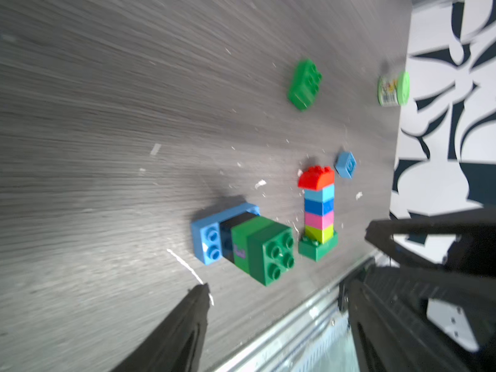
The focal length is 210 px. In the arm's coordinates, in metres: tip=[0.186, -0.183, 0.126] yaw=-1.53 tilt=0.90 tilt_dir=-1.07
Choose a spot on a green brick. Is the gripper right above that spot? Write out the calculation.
Green brick: at (303, 92)
Going straight down, the gripper lands at: (172, 234)
Gap right in the image ≈ 0.149 m
Gap up in the image ≈ 0.131 m
Image right, in the arm's axes = (cos(yaw), sin(yaw)) = (cos(-1.53), sin(-1.53)) = (0.041, -0.999)
Image up, in the arm's axes = (-sin(yaw), cos(yaw)) = (0.999, 0.041)
Move = gap right · image right + gap up · image up = 0.149 · (0.041, -0.999) + 0.131 · (0.999, 0.041) = (0.137, -0.143) m
Goal = tip + move = (0.186, -0.183) + (0.137, -0.143) = (0.323, -0.326) m
Distance to move = √(0.137² + (-0.143)²) = 0.198 m
Lined up (within 0.02 m)? 0.198 ≥ 0.02, so no
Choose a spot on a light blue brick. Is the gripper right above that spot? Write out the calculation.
Light blue brick: at (321, 195)
Going straight down, the gripper lands at: (172, 234)
Gap right in the image ≈ 0.184 m
Gap up in the image ≈ 0.009 m
Image right, in the arm's axes = (cos(yaw), sin(yaw)) = (cos(-1.53), sin(-1.53)) = (0.041, -0.999)
Image up, in the arm's axes = (-sin(yaw), cos(yaw)) = (0.999, 0.041)
Move = gap right · image right + gap up · image up = 0.184 · (0.041, -0.999) + 0.009 · (0.999, 0.041) = (0.017, -0.183) m
Goal = tip + move = (0.186, -0.183) + (0.017, -0.183) = (0.203, -0.366) m
Distance to move = √(0.017² + (-0.183)²) = 0.184 m
Lined up (within 0.02 m)? 0.184 ≥ 0.02, so no
